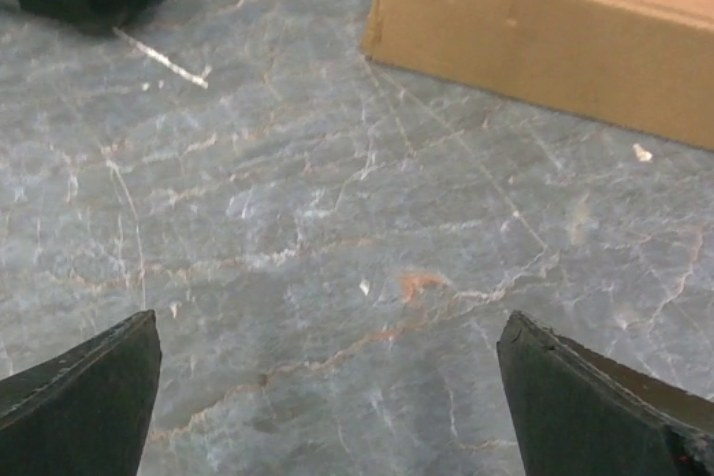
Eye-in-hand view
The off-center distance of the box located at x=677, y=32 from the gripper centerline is 0.13 m right.
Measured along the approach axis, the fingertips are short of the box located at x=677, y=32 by 0.12 m.
